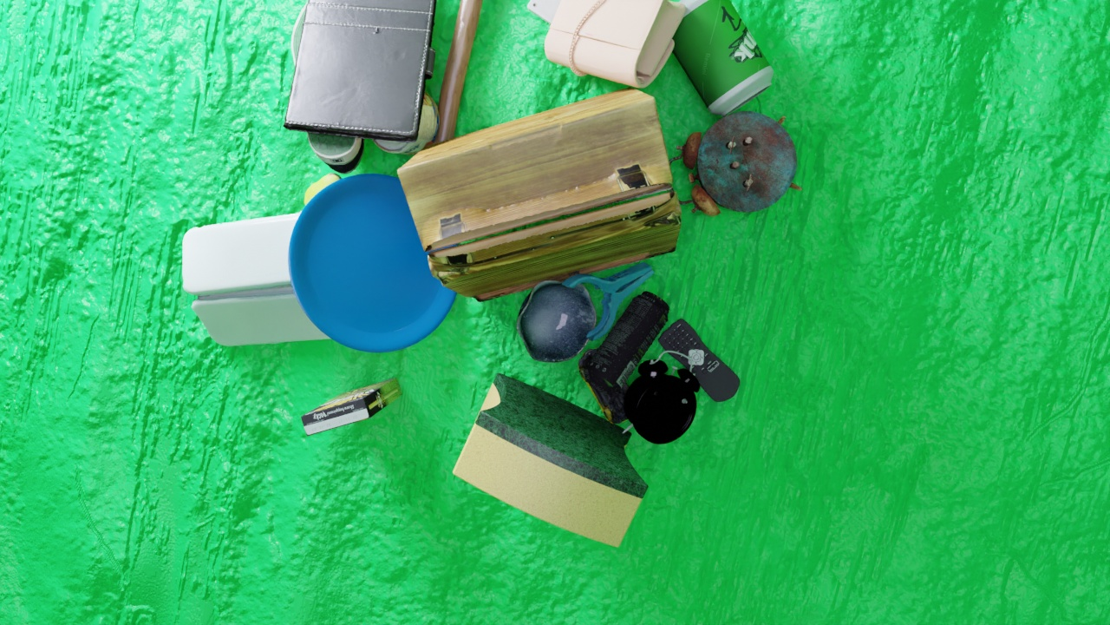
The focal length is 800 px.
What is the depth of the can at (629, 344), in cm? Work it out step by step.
Edge pixels: (658, 296), (595, 396)
True size across the line of sight ≈ 15.0 cm
Apparent size = √((658 − 595)² + (396 − 296)²) = 118 px
Distance = focal length × true size ÷ apparent size = 800 × 15.0 ÷ 118 = 101.7 cm
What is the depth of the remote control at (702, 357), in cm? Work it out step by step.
Edge pixels: (666, 328), (734, 395)
True size across the line of sight ≈ 12.5 cm
Apparent size = √((734 − 666)² + (395 − 328)²) = 95 px
Distance = focal length × true size ÷ apparent size = 800 × 12.5 ÷ 95 = 105.3 cm
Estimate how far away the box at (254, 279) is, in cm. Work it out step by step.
Edge pixels: (185, 234), (327, 338)
True size across the line of sight ≈ 22.9 cm
Apparent size = √((327 − 185)² + (338 − 234)²) = 176 px
Distance = focal length × true size ÷ apparent size = 800 × 22.9 ÷ 176 = 104.1 cm
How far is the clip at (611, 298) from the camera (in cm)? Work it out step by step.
Edge pixels: (648, 264), (588, 339)
True size across the line of sight ≈ 12.2 cm
Apparent size = √((648 − 588)² + (339 − 264)²) = 96 px
Distance = focal length × true size ÷ apparent size = 800 × 12.2 ÷ 96 = 101.7 cm
